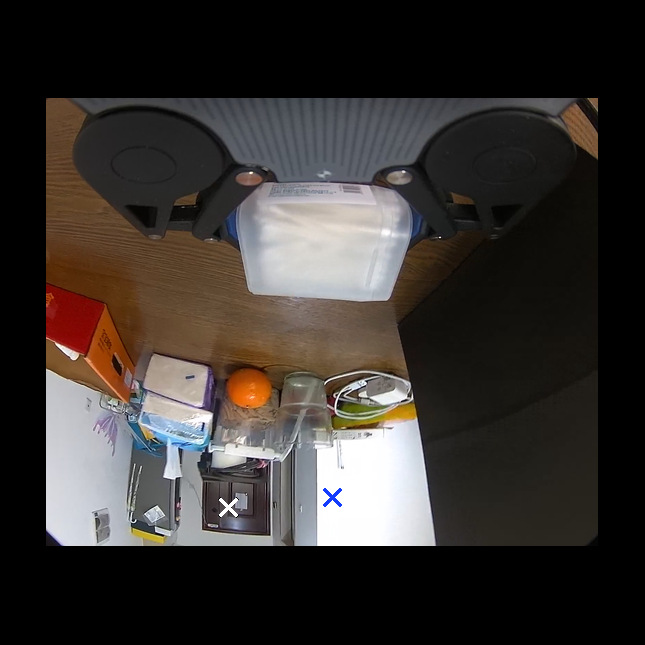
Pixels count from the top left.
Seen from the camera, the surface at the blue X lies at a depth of 2.102 m.
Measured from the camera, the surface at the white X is 3.230 m away.
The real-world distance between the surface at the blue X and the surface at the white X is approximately 2.473 m.
